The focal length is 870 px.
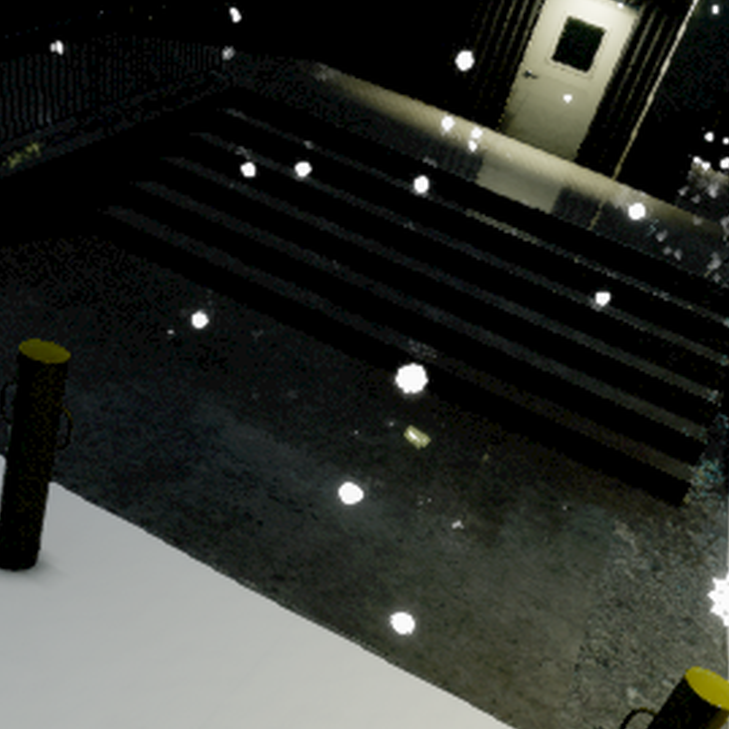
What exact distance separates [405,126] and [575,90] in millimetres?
4530

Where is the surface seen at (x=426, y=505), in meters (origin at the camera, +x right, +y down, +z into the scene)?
(0.45, 1.07, 6.31)

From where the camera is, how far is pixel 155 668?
382 centimetres

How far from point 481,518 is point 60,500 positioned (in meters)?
3.06

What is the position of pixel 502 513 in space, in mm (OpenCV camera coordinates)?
(1055, 1177, 6590)

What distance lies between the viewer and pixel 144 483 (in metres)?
5.37

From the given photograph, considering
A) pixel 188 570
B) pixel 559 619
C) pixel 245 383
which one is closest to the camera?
pixel 188 570

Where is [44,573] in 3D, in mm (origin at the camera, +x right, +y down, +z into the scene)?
(-1606, 1055, 4178)

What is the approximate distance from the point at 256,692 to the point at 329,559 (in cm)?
142

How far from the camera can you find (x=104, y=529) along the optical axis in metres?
4.67

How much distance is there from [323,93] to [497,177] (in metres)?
3.23

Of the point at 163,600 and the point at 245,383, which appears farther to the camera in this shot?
the point at 245,383

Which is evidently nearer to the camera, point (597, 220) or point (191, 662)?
point (191, 662)

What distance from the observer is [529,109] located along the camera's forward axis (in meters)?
16.5

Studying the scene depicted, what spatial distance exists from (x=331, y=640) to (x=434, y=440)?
3197 millimetres

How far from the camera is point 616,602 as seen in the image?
5.91 metres

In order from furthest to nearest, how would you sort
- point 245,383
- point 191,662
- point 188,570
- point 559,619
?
point 245,383 > point 559,619 > point 188,570 > point 191,662

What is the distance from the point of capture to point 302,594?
190 inches

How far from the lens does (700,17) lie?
1509cm

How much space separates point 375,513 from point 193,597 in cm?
186

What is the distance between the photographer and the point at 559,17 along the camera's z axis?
16050mm

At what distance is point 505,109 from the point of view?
54.6ft

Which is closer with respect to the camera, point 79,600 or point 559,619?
point 79,600
